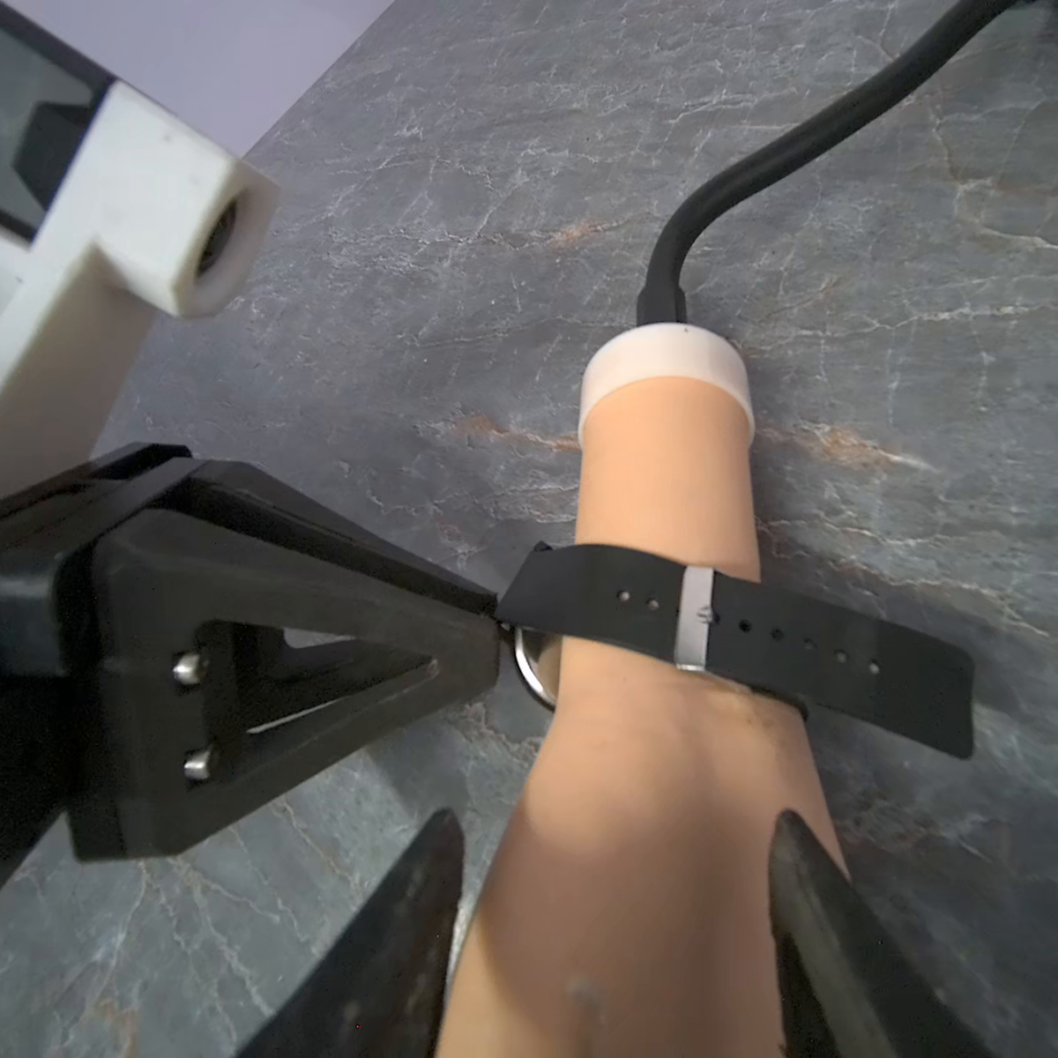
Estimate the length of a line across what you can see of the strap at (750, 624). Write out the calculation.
Actual size ≈ 1.7 cm
Opposite edges: (734, 680), (763, 585)
Size in pixels = sqrt((763 - 734)^2 + (680 - 585)^2) = 99 px
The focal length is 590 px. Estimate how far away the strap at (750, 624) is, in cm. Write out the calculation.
Depth = focal length * actual size / size in pixels = 590 * 1.7 / 99 = 10.1 cm
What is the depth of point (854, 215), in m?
0.208
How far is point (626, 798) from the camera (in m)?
0.094
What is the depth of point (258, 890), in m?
0.178
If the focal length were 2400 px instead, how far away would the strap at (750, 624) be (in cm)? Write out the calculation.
Depth = focal length * actual size / size in pixels = 2400 * 1.7 / 99 = 41.2 cm
